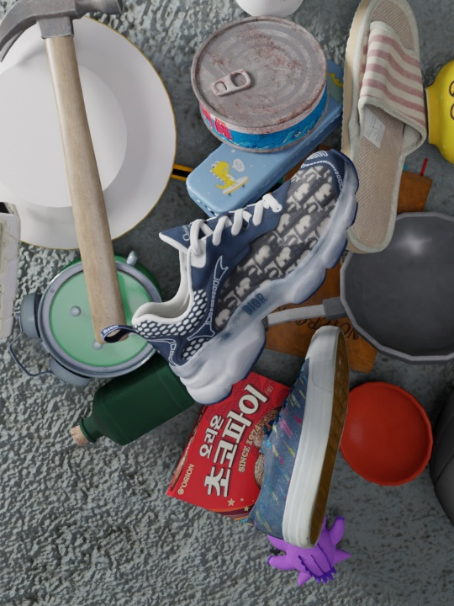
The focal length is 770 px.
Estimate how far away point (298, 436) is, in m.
0.786
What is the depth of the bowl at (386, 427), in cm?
89.3
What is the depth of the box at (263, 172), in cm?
76.6
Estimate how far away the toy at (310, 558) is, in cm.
91.9
